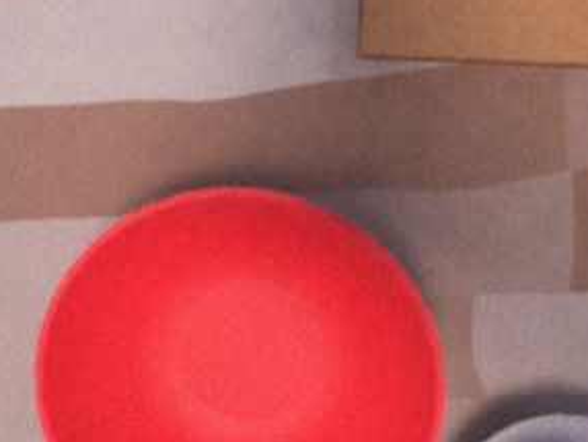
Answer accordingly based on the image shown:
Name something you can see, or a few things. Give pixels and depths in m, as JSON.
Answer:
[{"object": "bowl", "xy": [239, 383], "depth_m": 0.327}]

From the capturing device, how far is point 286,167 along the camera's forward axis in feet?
1.028

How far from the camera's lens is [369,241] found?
268mm

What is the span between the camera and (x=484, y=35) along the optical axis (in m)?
0.267

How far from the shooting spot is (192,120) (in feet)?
1.022

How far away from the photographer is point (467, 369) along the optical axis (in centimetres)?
32.6

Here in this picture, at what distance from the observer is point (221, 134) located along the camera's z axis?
0.312 m

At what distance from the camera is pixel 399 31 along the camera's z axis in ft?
0.878
